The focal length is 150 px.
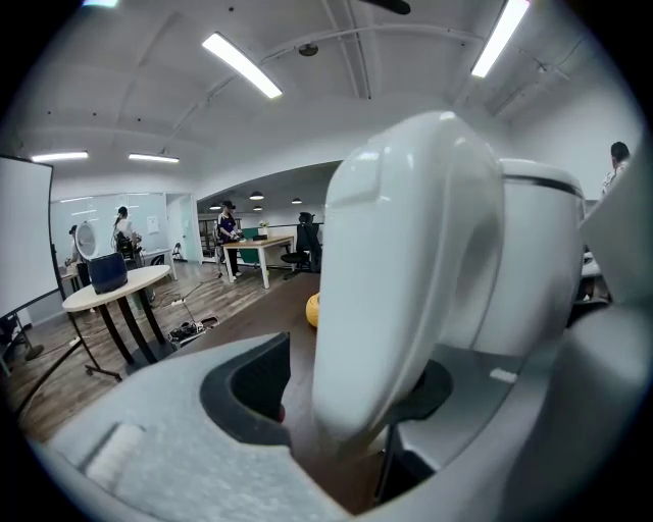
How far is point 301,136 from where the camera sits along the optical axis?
269.2cm

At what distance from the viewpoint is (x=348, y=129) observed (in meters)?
2.41

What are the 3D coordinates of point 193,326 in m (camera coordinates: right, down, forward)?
(-1.319, 0.663, 1.176)

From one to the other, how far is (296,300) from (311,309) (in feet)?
0.60

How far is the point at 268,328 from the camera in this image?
35.3 cm

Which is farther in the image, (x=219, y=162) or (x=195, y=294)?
(x=219, y=162)

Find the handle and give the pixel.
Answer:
(408, 266)

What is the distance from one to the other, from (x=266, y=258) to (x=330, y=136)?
2.97 m

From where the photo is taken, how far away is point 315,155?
2.72 metres

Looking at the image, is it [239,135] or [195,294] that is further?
[239,135]

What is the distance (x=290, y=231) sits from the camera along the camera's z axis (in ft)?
10.29

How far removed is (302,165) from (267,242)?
5.660 feet

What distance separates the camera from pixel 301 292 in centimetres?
57.4

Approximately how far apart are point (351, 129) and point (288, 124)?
143.1cm

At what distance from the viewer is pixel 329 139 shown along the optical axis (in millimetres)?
2559

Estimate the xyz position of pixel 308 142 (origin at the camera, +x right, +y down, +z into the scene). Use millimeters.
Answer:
(-369, -2405, 2690)

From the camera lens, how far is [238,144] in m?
3.15
